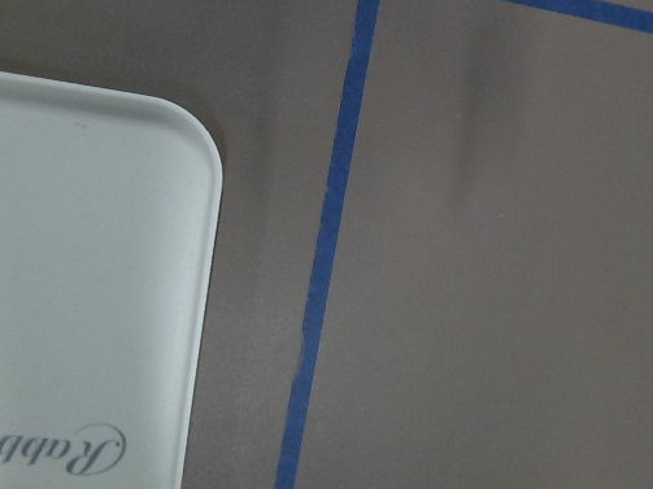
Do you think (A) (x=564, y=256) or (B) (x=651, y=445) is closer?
(A) (x=564, y=256)

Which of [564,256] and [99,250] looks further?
[564,256]

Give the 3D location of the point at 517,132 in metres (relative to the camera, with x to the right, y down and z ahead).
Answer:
(0.095, -0.056, 0.293)

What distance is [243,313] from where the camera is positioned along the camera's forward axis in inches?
11.62

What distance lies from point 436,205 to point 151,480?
197 millimetres

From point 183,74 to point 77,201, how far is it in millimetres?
76

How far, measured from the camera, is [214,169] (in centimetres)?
27.8

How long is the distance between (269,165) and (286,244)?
0.04 m

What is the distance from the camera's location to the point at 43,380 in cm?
29.2

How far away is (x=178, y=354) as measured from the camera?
0.971 feet

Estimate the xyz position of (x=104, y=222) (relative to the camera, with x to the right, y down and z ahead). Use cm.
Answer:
(-10.2, -1.0, 28.0)

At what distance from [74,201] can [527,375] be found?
0.24 meters

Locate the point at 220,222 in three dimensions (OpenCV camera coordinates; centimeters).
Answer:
(-5.0, -1.1, 28.6)

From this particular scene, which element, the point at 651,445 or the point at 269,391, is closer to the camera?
the point at 269,391

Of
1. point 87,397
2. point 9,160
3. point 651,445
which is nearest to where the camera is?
point 9,160

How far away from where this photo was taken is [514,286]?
0.31 m

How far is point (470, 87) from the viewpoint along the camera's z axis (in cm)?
28.7

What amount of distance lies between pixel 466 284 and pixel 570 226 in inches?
2.45

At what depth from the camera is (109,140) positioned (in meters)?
0.27

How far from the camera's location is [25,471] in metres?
0.30

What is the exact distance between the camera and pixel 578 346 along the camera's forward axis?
1.046ft

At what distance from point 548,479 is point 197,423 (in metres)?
0.19

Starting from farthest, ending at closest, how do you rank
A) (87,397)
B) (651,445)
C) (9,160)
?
(651,445), (87,397), (9,160)
